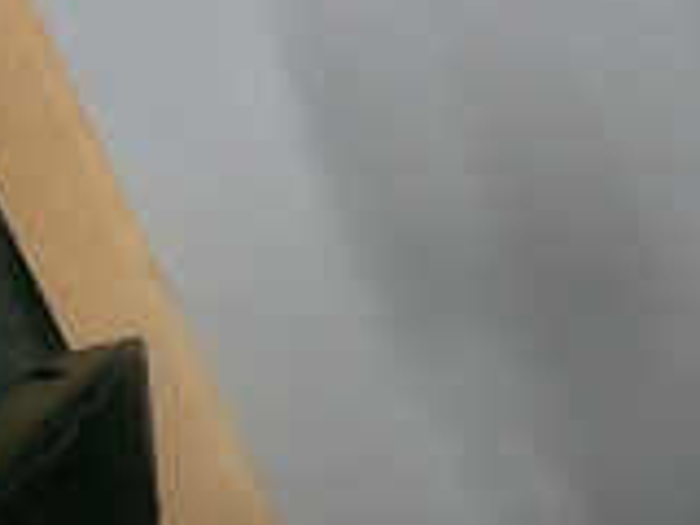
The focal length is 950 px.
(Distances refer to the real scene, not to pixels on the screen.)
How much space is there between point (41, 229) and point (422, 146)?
6.6cm

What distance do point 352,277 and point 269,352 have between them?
0.063 feet

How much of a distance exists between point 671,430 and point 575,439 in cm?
1.6

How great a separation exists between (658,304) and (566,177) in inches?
0.97

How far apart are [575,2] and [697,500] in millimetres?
81

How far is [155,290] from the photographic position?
16.3 cm

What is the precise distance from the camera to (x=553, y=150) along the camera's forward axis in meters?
0.145

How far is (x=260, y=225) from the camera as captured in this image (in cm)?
15.7

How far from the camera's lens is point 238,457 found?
165mm

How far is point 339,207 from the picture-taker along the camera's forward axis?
154 mm

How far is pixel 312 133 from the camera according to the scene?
15.3cm

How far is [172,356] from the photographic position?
165 mm

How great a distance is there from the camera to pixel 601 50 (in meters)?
0.142

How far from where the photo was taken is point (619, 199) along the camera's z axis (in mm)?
144

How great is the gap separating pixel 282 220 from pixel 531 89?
4.4 centimetres

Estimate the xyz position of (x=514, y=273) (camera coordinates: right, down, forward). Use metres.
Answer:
(0.026, 0.002, 0.150)

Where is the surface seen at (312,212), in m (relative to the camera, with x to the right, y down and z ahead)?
(-0.005, -0.008, 0.155)

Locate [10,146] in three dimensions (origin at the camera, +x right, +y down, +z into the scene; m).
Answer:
(-0.055, -0.019, 0.165)
